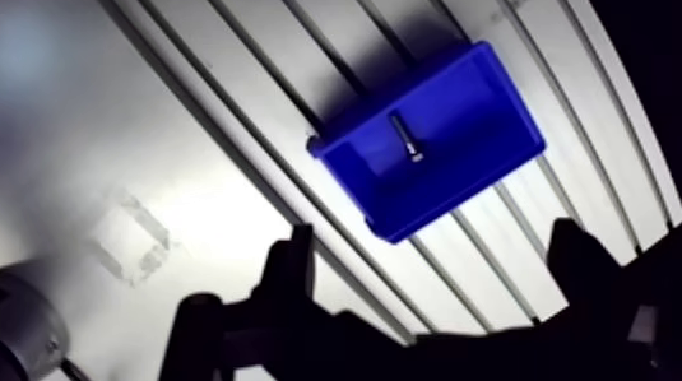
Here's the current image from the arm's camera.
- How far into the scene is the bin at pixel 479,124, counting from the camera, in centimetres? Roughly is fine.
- 43 cm.
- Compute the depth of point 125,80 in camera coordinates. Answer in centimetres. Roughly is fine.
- 41 cm.
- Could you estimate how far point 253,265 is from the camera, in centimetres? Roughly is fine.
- 49 cm.
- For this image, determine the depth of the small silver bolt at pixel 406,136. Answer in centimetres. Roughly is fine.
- 43 cm.
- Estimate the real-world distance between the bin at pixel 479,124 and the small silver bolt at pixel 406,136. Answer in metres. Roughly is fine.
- 0.07 m.
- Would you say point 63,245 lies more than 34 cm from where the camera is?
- Yes.
